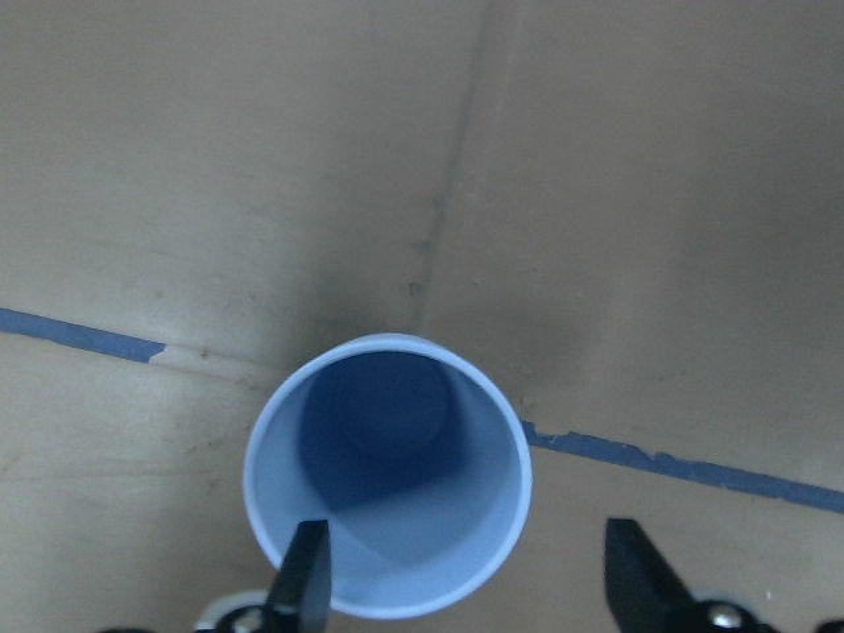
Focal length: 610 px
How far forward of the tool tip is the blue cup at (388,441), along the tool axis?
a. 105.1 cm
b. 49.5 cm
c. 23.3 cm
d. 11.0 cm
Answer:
d
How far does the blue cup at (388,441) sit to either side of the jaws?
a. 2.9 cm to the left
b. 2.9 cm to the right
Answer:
a
